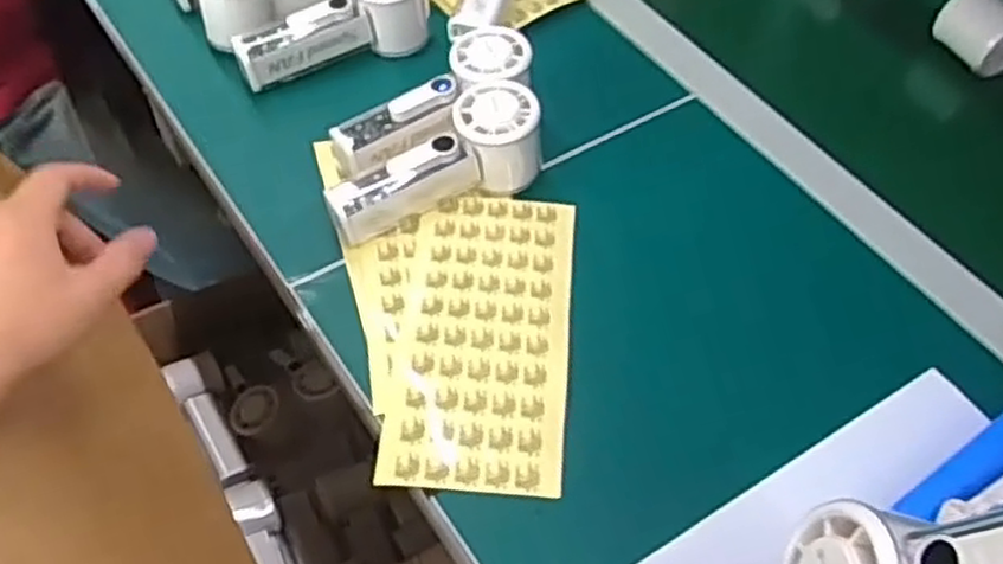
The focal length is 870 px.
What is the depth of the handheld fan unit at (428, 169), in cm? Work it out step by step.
Edge pixels: (325, 194), (541, 126)
Real span ≈ 15.3 cm
Apparent span = √((541 − 325)² + (194 − 126)²) = 226 px
Distance = focal length × real span / apparent span = 870 × 15.3 / 226 = 58.9 cm
